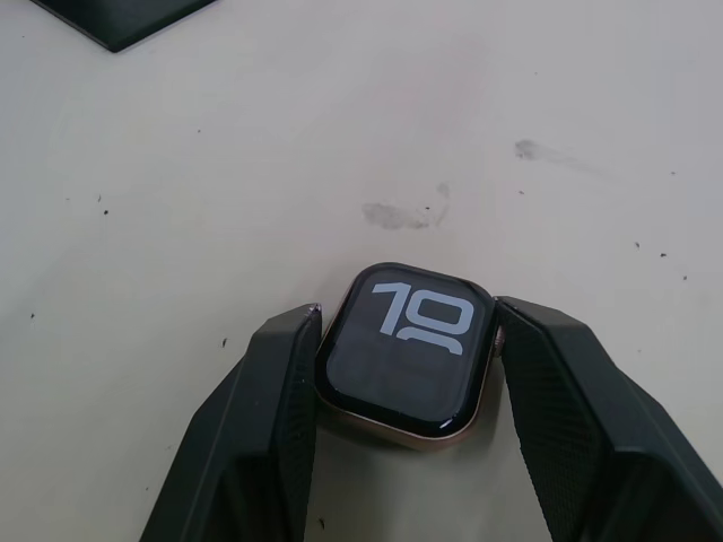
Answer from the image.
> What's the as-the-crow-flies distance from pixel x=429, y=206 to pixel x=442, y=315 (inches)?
The distance of pixel x=429, y=206 from pixel x=442, y=315 is about 1.9 in.
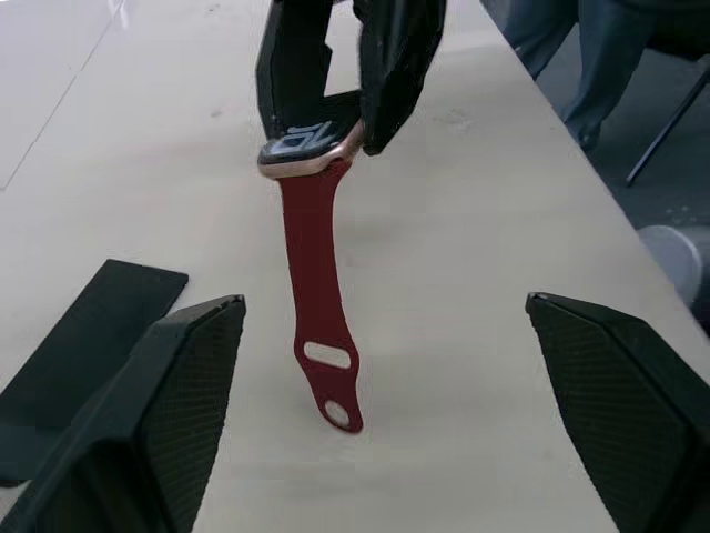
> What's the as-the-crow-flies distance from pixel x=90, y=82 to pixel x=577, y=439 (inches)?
The distance of pixel x=90, y=82 from pixel x=577, y=439 is about 20.1 in.
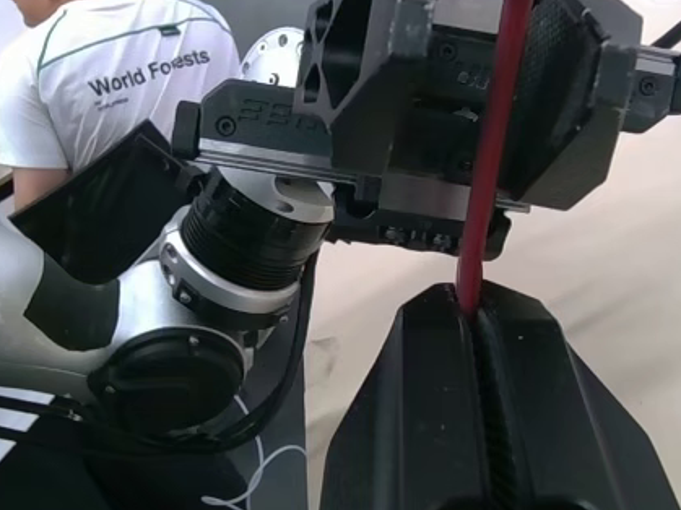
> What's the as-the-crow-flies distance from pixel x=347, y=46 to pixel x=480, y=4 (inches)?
The distance of pixel x=347, y=46 from pixel x=480, y=4 is about 1.1 in.
